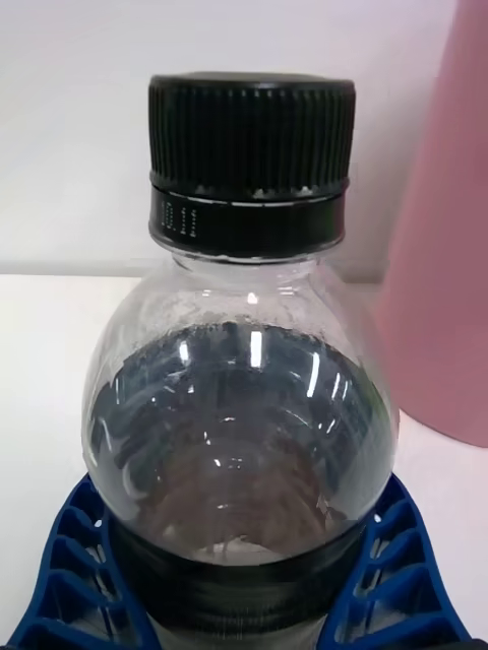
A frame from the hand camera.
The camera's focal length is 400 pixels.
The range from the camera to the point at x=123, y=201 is 34.3 cm.
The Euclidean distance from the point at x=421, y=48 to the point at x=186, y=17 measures 16.2 cm.
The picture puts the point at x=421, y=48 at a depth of 27.4 cm.
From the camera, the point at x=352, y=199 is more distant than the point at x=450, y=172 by 14.9 cm.
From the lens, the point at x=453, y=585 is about 18.0 cm away.
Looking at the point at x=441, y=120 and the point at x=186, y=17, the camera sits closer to the point at x=441, y=120.
